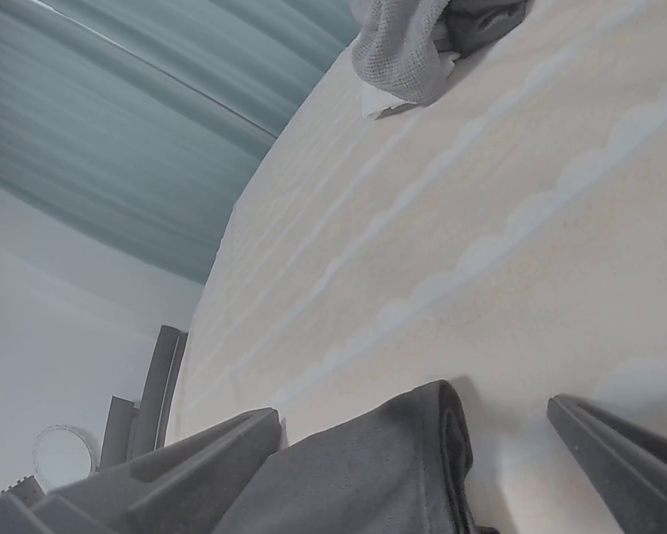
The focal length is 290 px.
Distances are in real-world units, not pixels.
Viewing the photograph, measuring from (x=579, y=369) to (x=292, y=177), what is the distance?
52.7 cm

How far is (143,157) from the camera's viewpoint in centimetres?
165.1

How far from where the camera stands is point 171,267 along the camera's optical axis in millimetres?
2448

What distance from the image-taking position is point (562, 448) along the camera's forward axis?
0.207ft

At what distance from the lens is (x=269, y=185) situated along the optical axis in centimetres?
74.7

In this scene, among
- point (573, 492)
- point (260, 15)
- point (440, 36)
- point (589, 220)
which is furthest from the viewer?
point (260, 15)

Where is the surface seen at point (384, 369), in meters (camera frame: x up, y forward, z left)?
(-0.053, 0.145, -0.025)

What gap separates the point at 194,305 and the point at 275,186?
85.49 inches

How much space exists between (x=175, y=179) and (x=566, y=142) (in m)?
2.063

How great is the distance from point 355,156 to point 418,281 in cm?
19.6

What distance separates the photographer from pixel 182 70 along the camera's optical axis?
126.4 cm

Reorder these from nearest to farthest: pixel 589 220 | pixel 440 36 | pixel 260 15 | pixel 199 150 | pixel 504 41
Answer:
pixel 589 220
pixel 504 41
pixel 440 36
pixel 260 15
pixel 199 150

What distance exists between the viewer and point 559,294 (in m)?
0.082

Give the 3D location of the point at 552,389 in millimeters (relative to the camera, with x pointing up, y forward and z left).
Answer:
(-40, 73, -68)

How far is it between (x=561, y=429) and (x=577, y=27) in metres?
0.210

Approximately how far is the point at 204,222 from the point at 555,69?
2.198m

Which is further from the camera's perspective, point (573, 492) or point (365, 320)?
point (365, 320)

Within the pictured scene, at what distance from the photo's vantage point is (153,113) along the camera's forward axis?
4.716 feet

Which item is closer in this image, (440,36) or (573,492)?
(573,492)

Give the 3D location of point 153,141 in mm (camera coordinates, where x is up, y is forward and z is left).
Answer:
(703, 1569, 1072)

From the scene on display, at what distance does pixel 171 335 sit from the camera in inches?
90.69

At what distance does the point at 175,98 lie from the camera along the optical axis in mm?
1378
